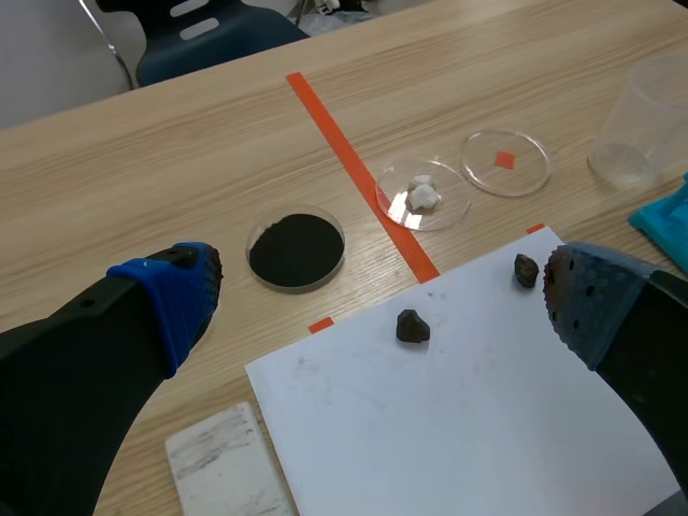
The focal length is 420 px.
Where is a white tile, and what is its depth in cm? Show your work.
Location: (227, 457)
Edges: (178, 497), (272, 457)
Span in pixels = √((272 - 178)² + (497 - 457)²) = 102 px
Actual span ≈ 6.3 cm
Depth = focal length · actual span / span in pixels = 420 · 6.3 / 102 = 25.9 cm
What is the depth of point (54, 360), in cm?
6.5
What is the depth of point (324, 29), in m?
1.604
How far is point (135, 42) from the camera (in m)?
1.035
